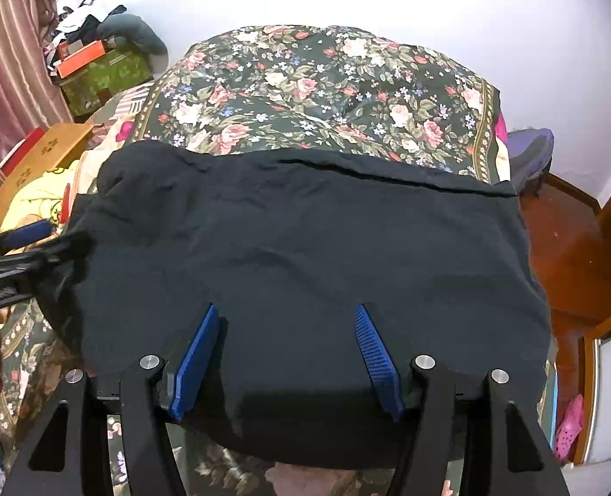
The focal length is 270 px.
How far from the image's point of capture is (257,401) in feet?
0.33

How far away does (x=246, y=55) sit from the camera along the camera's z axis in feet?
1.50

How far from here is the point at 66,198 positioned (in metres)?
0.36

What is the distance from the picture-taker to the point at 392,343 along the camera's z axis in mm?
83

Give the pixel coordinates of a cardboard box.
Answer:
[42,156]

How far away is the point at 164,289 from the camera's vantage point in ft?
0.44

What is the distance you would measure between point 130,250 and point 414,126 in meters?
0.48

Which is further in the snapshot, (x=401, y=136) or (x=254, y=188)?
(x=401, y=136)

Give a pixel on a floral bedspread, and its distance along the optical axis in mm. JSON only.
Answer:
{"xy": [315, 82], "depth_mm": 442}

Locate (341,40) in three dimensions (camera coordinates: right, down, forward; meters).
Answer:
(0.083, -0.419, 0.431)

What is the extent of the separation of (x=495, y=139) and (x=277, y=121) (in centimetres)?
45.9

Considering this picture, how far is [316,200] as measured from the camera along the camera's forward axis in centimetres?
16.8

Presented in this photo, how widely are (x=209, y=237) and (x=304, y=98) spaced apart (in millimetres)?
394

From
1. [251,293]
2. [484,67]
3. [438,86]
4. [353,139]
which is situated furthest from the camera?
[484,67]

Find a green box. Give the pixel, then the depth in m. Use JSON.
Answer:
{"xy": [107, 73], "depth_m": 0.917}

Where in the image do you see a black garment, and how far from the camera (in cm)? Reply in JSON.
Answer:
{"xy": [315, 236], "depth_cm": 15.5}

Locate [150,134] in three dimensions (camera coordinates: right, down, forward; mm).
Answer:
(-286, -213, 415)

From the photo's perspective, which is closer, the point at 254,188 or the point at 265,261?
the point at 265,261

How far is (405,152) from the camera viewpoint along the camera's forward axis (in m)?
0.41

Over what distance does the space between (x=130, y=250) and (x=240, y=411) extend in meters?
0.12

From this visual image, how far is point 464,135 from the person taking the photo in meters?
0.43
